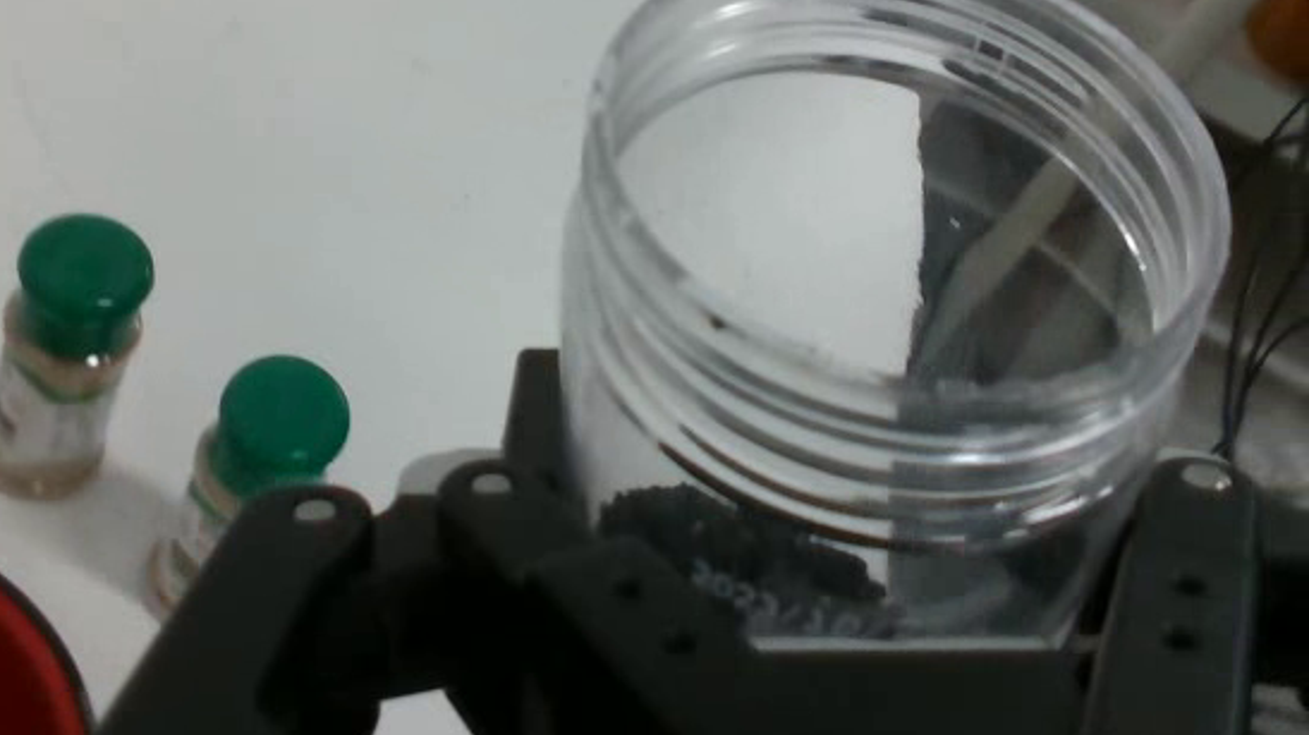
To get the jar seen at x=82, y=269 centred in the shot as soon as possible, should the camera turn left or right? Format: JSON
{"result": "left"}
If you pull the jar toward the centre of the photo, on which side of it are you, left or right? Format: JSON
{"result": "right"}
